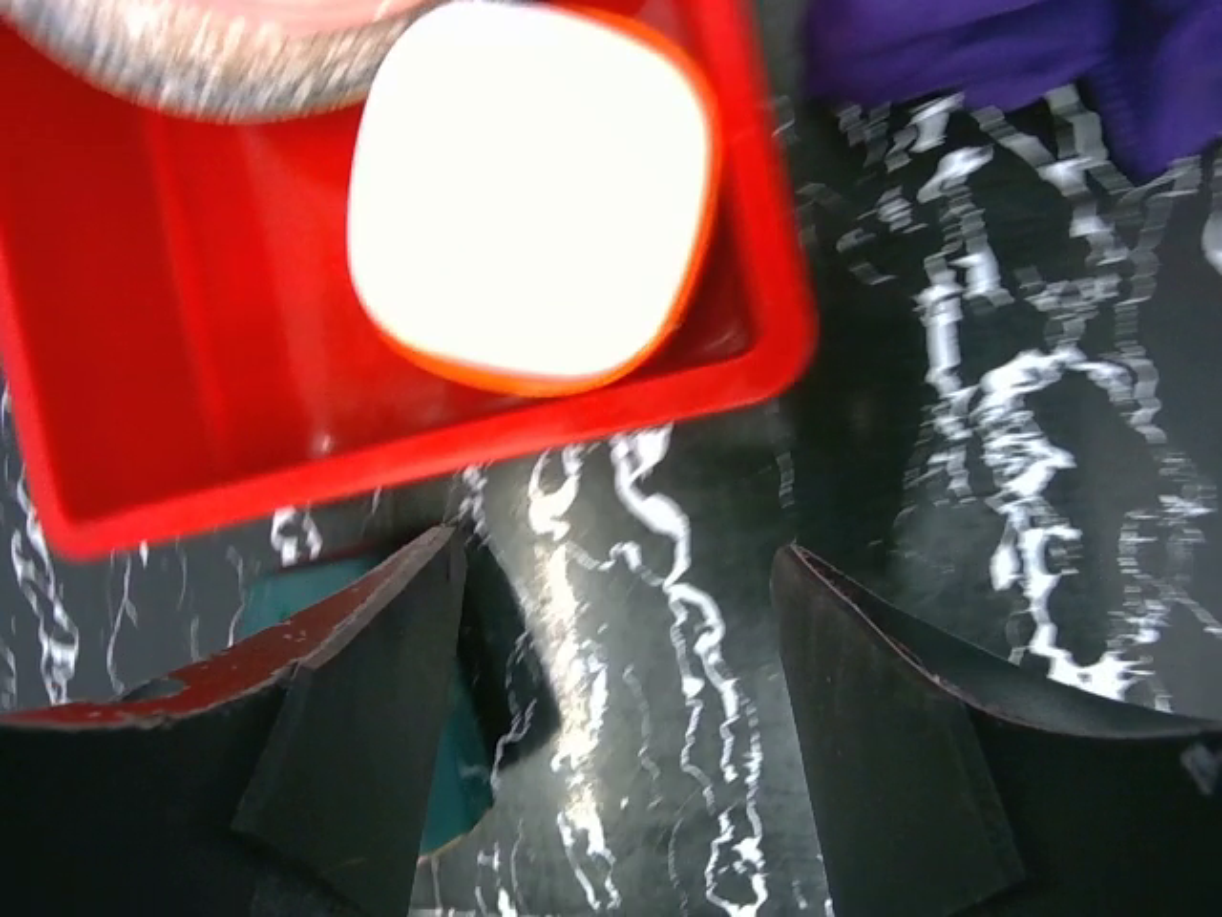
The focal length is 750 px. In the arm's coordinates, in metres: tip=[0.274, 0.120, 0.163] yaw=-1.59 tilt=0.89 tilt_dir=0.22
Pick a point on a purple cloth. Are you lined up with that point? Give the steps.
Purple cloth: pixel (991, 48)
Where the gripper would land, going straight down: (723, 510)
Offset right in the image ≈ 0.090 m
Offset up in the image ≈ 0.147 m
Image right, in the arm's axes = (cos(yaw), sin(yaw)) = (cos(-1.59), sin(-1.59)) = (-0.019, -1.000)
Image up, in the arm's axes = (-sin(yaw), cos(yaw)) = (1.000, -0.019)
Move = offset right × image right + offset up × image up = 0.090 × (-0.019, -1.000) + 0.147 × (1.000, -0.019) = (0.145, -0.093) m
Target = tip + move = (0.274, 0.120) + (0.145, -0.093) = (0.419, 0.027) m
Distance to move = √(0.145² + (-0.093)²) = 0.172 m
Lined up (within 0.02 m)? 0.172 ≥ 0.02, so no
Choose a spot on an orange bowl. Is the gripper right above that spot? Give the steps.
Orange bowl: pixel (526, 191)
Where the gripper would land, going straight down: (723, 510)
Offset right in the image ≈ -0.047 m
Offset up in the image ≈ 0.102 m
Image right, in the arm's axes = (cos(yaw), sin(yaw)) = (cos(-1.59), sin(-1.59)) = (-0.019, -1.000)
Image up, in the arm's axes = (-sin(yaw), cos(yaw)) = (1.000, -0.019)
Move = offset right × image right + offset up × image up = -0.047 × (-0.019, -1.000) + 0.102 × (1.000, -0.019) = (0.103, 0.045) m
Target = tip + move = (0.274, 0.120) + (0.103, 0.045) = (0.377, 0.165) m
Distance to move = √(0.103² + 0.045²) = 0.112 m
Lined up (within 0.02 m)? 0.112 ≥ 0.02, so no
